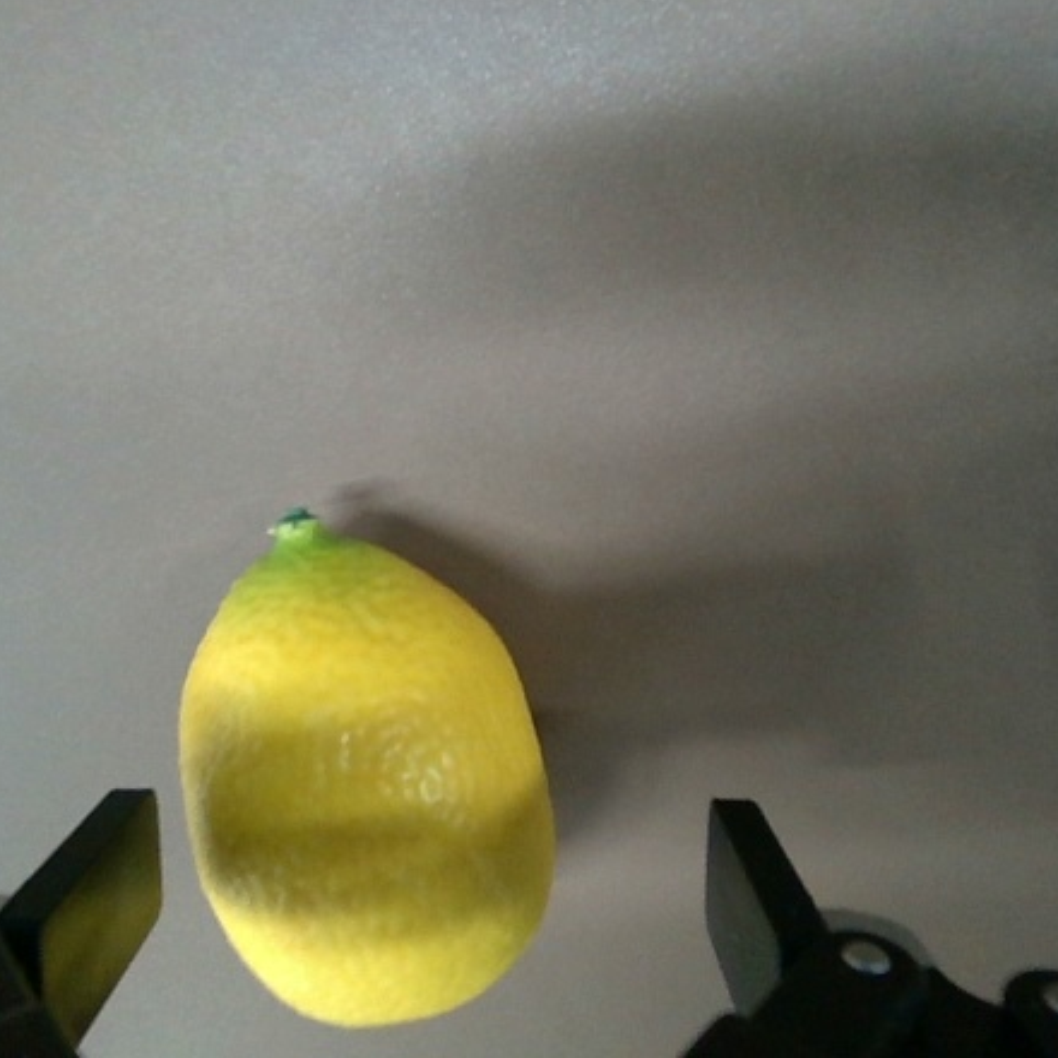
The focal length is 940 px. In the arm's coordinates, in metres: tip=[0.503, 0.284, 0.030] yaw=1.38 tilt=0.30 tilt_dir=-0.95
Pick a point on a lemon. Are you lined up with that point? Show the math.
Lemon: at (366, 773)
Spot straight below the gripper: (434, 843)
Offset right in the picture ≈ -0.004 m
Offset up in the picture ≈ 0.027 m
Picture right, in the arm's axes = (cos(yaw), sin(yaw)) = (cos(1.38), sin(1.38)) = (0.190, 0.982)
Picture up, in the arm's axes = (-sin(yaw), cos(yaw)) = (-0.982, 0.190)
Move = offset right × picture right + offset up × picture up = -0.004 × (0.190, 0.982) + 0.027 × (-0.982, 0.190) = (-0.027, 0.001) m
Goal = tip + move = (0.503, 0.284) + (-0.027, 0.001) = (0.476, 0.285) m
Length of the move = √((-0.027)² + 0.001²) = 0.027 m
Lined up (within 0.02 m)? 0.027 ≥ 0.02, so no
